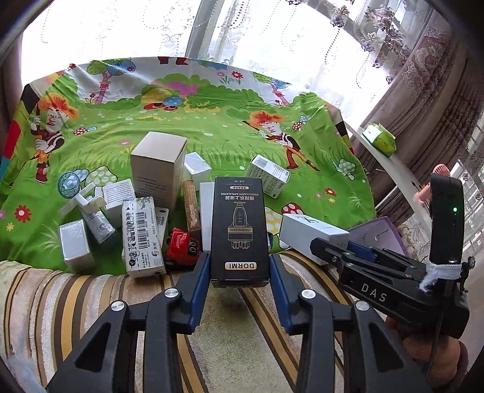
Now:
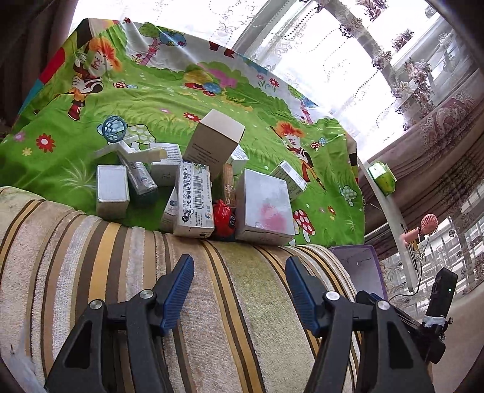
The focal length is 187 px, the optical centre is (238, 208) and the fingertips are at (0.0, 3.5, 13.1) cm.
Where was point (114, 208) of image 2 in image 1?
[82, 262]
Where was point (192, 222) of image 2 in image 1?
[139, 264]
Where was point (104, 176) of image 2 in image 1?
[65, 235]
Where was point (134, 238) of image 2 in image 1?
[93, 291]
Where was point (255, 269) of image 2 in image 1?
[216, 304]
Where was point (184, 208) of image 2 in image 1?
[130, 251]
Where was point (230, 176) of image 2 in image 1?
[191, 194]
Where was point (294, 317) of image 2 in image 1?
[265, 354]
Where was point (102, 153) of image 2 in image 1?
[65, 211]
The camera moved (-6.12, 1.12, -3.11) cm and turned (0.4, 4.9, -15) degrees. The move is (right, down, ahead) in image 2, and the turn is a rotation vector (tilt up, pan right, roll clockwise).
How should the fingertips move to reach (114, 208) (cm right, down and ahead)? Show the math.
In image 1: (82, 262)
Lens distortion: too large to triangulate
Estimated depth ≈ 15.0 cm
Right of the camera ≈ -11.8 cm
Down from the camera ≈ 0.0 cm
Offset = (right, down, depth) − fingertips = (-11.8, 0.0, 15.0) − (0.0, 3.5, 13.1) = (-11.8, -3.5, 1.9) cm
Would the fingertips close on that exact spot? no
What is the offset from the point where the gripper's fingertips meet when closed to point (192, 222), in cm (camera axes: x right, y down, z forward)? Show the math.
In image 1: (139, 264)
Lens distortion: too large to triangulate
Estimated depth ≈ 15.4 cm
Right of the camera = (x − centre x) × depth / focal length = (192 − 238) × 15.4 / 187 = -3.8 cm
Down from the camera = (y − centre y) × depth / focal length = (222 − 208) × 15.4 / 187 = 1.2 cm
Offset = (right, down, depth) − fingertips = (-3.8, 1.2, 15.4) − (0.0, 3.5, 13.1) = (-3.8, -2.3, 2.3) cm
Would the fingertips close on that exact spot? no
